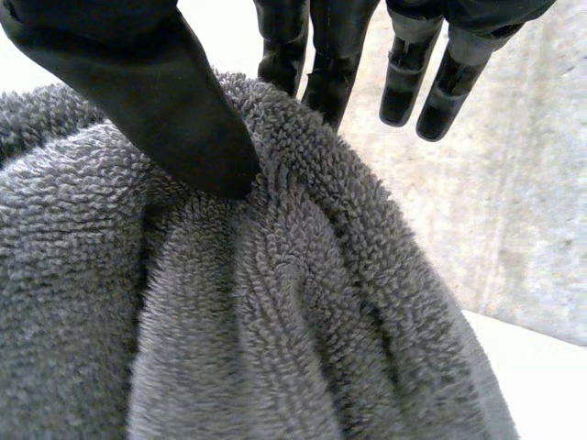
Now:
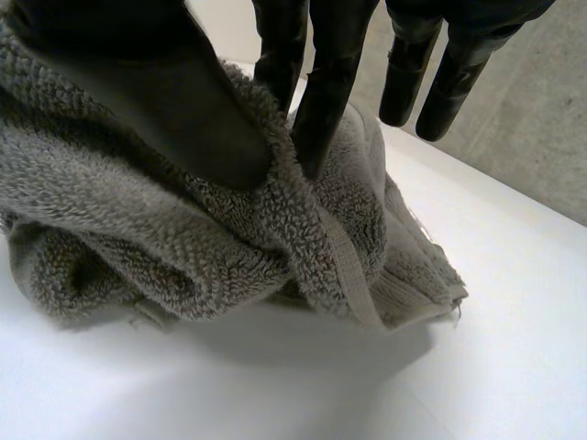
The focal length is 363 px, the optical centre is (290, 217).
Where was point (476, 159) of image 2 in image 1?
[496, 311]
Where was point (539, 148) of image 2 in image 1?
[559, 290]
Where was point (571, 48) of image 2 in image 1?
[546, 195]
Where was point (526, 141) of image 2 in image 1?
[542, 285]
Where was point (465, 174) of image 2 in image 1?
[498, 335]
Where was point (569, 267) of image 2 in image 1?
out of view
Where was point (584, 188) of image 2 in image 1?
out of view
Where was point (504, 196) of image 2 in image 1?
[554, 355]
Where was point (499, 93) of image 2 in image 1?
[493, 243]
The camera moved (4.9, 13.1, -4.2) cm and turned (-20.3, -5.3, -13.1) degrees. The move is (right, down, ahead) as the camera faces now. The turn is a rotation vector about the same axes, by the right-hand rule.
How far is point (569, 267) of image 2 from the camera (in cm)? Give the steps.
Match in image 1: out of view, so can't triangulate
Depth by eye ≈ 39.8 cm
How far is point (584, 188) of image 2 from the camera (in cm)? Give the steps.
Match in image 1: out of view, so can't triangulate
Depth by eye ≈ 54.4 cm
